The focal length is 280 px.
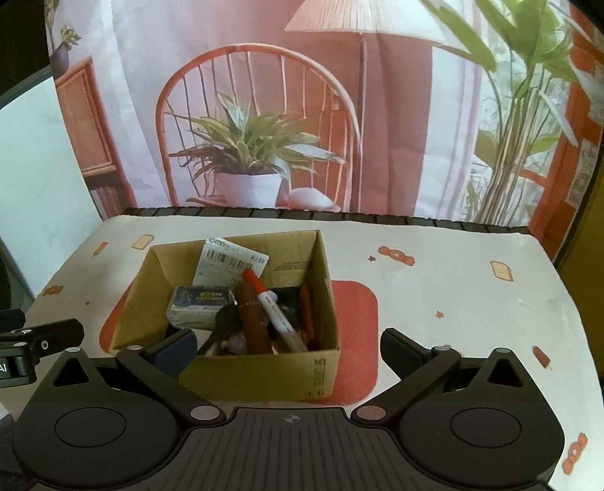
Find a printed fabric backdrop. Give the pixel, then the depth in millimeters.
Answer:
[396,113], 385 millimeters

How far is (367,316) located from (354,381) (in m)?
0.09

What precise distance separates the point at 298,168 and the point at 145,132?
34.4 centimetres

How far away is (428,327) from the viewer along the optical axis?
0.32 m

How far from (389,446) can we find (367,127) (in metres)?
0.47

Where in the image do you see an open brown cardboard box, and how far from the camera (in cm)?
(242, 363), 20.5 cm

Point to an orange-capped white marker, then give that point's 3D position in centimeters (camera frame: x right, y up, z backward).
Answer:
(278, 314), at (-1.1, -5.3, -29.7)

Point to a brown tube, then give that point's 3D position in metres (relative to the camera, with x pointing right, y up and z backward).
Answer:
(255,321), at (-0.033, -0.058, -0.279)

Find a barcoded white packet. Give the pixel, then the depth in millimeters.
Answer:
(230, 263), 330 millimeters

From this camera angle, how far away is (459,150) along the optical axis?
15.47 inches

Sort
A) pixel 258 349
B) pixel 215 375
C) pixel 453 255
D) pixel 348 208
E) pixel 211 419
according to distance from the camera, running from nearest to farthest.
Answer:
pixel 211 419 → pixel 215 375 → pixel 258 349 → pixel 453 255 → pixel 348 208

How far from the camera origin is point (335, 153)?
1.530 ft

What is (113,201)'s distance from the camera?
0.66 metres

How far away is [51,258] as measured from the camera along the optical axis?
1068 millimetres

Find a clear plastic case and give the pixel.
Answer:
[200, 306]

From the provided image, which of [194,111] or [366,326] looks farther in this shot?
[194,111]

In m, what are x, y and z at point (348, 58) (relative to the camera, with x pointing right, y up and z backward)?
(0.091, 0.314, -0.342)

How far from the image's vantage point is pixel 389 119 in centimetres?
39.7

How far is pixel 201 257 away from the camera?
32.4cm

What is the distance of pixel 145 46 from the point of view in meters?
0.37

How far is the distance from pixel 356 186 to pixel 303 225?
124 mm

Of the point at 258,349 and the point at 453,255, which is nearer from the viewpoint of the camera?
the point at 258,349

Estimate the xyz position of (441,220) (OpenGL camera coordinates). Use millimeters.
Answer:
(303, 86, -498)
